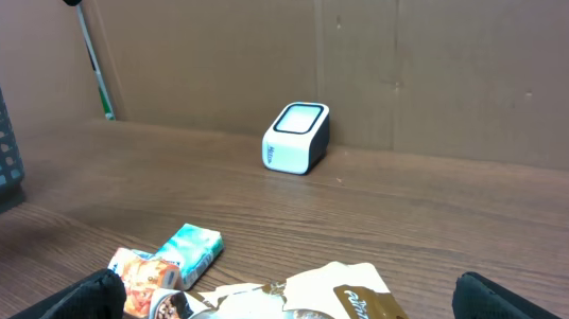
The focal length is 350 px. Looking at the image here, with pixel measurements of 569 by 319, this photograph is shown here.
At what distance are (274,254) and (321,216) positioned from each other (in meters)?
0.093

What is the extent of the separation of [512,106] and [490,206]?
17.7cm

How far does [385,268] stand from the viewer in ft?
1.174

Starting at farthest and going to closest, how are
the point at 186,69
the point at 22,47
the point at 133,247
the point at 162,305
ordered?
the point at 22,47 > the point at 186,69 > the point at 133,247 > the point at 162,305

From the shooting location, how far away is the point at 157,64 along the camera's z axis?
86.2cm

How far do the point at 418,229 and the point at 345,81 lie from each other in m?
0.319

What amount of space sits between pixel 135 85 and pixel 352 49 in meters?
0.622

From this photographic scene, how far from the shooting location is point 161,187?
1.906 ft

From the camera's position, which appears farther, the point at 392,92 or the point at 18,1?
the point at 18,1

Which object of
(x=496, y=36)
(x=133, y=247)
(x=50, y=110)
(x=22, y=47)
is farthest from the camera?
(x=50, y=110)

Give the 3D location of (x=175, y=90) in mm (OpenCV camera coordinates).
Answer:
(-271, -172, 864)

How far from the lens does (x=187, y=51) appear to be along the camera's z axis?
795 millimetres

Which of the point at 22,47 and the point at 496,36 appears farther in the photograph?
the point at 22,47

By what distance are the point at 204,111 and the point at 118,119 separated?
1.164ft

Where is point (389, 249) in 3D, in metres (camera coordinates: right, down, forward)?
(0.118, 0.102, 0.385)

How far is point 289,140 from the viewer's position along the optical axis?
0.568 m

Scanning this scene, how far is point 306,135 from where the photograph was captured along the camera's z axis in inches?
22.21

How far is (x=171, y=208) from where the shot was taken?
0.515m

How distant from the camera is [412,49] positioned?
21.79 inches

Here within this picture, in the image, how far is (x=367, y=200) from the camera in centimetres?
48.3

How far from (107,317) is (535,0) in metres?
0.591

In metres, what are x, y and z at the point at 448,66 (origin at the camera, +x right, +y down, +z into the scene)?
(0.259, -0.147, 0.537)

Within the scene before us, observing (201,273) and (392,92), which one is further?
(392,92)
